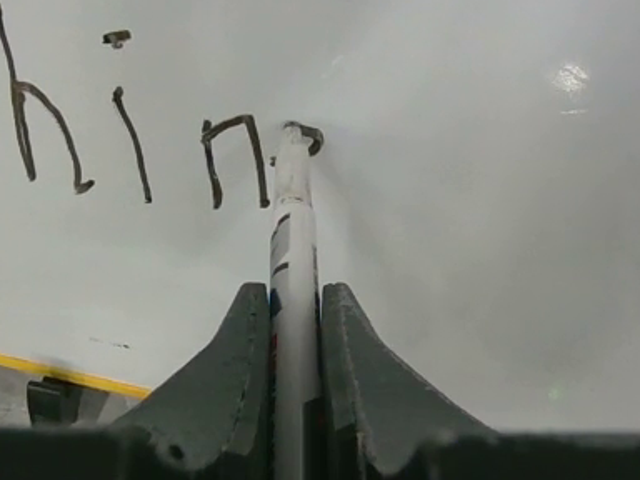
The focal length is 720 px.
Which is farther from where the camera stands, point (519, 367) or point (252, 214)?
point (519, 367)

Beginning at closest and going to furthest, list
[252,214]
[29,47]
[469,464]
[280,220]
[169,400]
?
1. [469,464]
2. [169,400]
3. [280,220]
4. [29,47]
5. [252,214]

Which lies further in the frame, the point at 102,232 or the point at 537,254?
the point at 102,232

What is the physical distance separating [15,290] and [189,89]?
115 mm

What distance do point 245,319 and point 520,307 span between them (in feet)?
0.388

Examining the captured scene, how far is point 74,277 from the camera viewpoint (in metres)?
0.237

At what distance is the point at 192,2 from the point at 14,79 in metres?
0.058

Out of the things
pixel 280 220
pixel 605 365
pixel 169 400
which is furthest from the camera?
pixel 605 365

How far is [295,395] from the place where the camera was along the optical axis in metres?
0.109

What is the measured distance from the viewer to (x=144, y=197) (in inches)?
8.13

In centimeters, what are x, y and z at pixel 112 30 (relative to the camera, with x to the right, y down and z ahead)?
(-5.0, -5.0, 17.0)

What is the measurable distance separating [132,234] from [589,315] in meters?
0.138

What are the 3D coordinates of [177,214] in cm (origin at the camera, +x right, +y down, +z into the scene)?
(-4.2, -0.8, 20.9)

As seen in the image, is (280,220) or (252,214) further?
(252,214)

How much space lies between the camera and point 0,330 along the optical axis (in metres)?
0.266

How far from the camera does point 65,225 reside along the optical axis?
0.723 feet

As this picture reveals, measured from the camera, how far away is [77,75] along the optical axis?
0.594 ft

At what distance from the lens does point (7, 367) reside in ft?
0.984

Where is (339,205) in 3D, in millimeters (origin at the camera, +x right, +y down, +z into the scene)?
(5, -9, 192)

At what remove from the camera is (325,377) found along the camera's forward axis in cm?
10.5

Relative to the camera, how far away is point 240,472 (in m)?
0.072

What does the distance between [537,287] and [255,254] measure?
3.21 inches

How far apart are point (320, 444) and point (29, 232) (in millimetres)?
157
